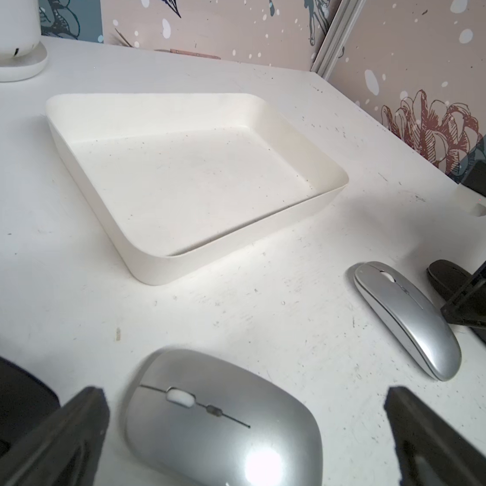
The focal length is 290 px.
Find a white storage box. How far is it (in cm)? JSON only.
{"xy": [197, 172], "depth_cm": 30.9}
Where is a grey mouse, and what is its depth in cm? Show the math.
Location: (216, 427)
Edge pixels: (134, 391), (322, 469)
Apparent size = sqrt((322 - 134)**2 + (469 - 391)**2) = 204 px
Physical size ~ 11.0 cm
Depth = focal length * physical size / apparent size = 290 * 11.0 / 204 = 15.6 cm
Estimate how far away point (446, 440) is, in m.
0.07
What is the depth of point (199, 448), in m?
0.14
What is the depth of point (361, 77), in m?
0.77
